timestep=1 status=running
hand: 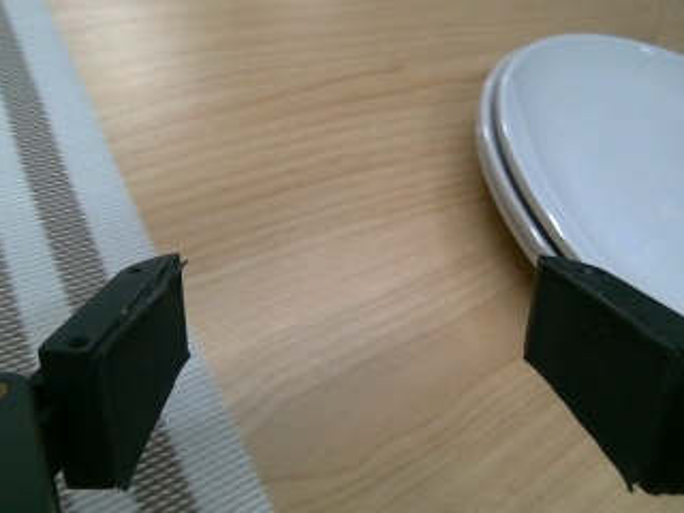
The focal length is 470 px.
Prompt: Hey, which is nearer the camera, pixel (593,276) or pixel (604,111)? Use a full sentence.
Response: Of pixel (593,276) and pixel (604,111), the shallower in depth is pixel (593,276).

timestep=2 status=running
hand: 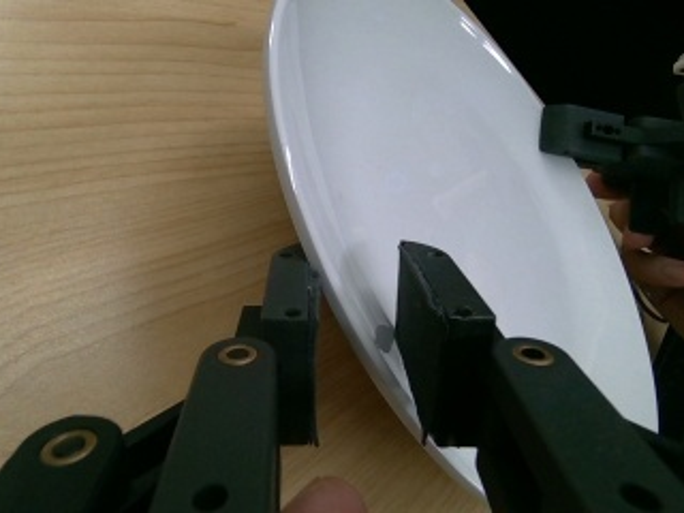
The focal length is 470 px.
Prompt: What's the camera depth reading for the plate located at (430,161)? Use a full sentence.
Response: The plate located at (430,161) sits 20.1 cm from the camera.

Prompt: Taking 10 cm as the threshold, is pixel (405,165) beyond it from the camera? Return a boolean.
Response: true

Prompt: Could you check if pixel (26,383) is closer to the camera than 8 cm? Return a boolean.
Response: false

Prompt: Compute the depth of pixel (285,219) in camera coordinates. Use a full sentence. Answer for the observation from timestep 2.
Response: Pixel (285,219) is at a depth of 17.0 cm.

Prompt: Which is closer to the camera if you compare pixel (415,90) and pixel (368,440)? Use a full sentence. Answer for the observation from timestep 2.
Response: Between pixel (415,90) and pixel (368,440), the lens is nearest to pixel (368,440).

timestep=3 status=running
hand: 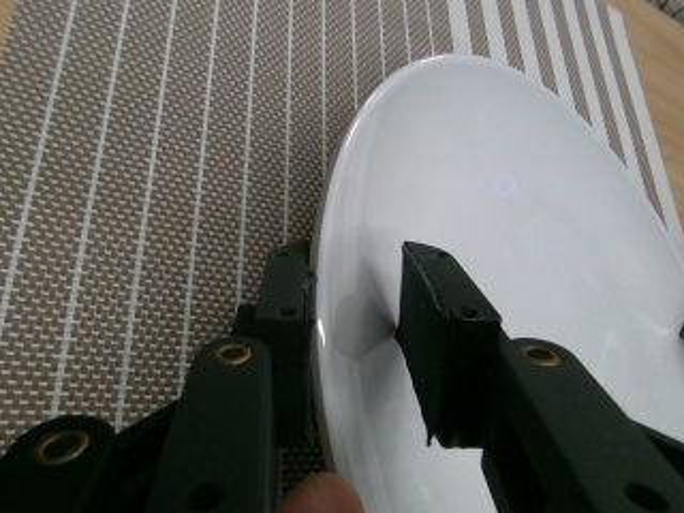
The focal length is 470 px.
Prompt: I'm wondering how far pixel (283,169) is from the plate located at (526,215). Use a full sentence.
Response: The estimated distance from pixel (283,169) to the plate located at (526,215) is 10.1 cm.

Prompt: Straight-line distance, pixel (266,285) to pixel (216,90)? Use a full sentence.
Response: Taking depth into account, pixel (266,285) and pixel (216,90) are 7.9 cm apart.

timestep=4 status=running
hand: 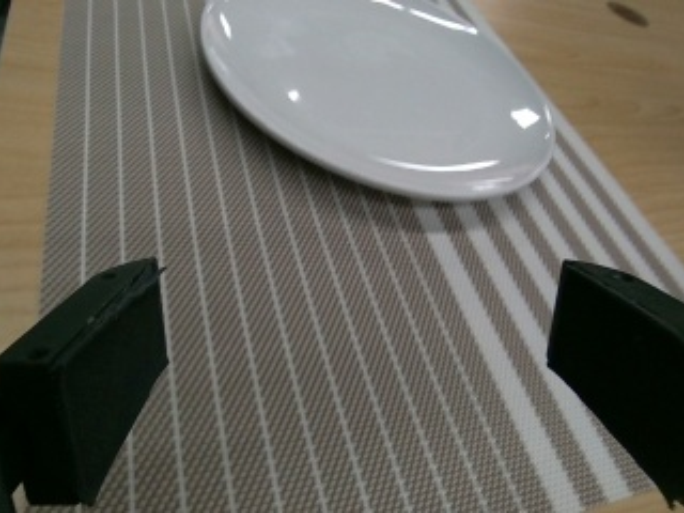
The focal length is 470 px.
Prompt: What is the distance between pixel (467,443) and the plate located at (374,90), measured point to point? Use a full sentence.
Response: The estimated distance from the plate located at (374,90) to pixel (467,443) is 19.3 cm.

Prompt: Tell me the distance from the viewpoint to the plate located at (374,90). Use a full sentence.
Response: The range from the camera to the plate located at (374,90) is 26.7 cm.

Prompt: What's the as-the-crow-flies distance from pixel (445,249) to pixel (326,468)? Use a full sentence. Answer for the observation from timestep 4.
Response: distance from pixel (445,249) to pixel (326,468) is roughly 11.0 cm

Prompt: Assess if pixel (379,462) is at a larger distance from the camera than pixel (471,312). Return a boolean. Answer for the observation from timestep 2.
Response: true

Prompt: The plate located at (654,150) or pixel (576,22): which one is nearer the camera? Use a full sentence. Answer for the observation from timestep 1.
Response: Measured from the camera, the closer of the plate located at (654,150) and pixel (576,22) is the plate located at (654,150).

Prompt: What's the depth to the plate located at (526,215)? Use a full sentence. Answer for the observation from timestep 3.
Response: The distance from the camera to the plate located at (526,215) is 18.4 cm.

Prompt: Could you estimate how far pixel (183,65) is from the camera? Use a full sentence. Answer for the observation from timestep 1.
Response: Looking through the camera, pixel (183,65) is about 18.5 cm away.

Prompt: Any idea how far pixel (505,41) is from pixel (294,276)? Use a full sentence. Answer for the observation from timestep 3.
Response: From pixel (505,41) to pixel (294,276) it is 19.3 cm.

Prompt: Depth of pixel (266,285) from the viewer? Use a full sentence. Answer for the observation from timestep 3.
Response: Pixel (266,285) has a depth from the camera of 8.2 cm.

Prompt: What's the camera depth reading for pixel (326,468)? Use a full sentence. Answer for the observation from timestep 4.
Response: The camera sees pixel (326,468) at a depth of 14.0 cm.

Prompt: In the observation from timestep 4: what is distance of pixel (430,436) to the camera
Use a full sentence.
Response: Pixel (430,436) appears at a camera distance of 15.6 cm.

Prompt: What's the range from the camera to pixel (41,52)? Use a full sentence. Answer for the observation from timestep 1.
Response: Pixel (41,52) sits 16.6 cm from the camera.

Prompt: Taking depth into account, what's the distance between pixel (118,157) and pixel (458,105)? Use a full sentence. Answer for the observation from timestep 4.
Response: The distance from pixel (118,157) to pixel (458,105) is 19.8 cm.

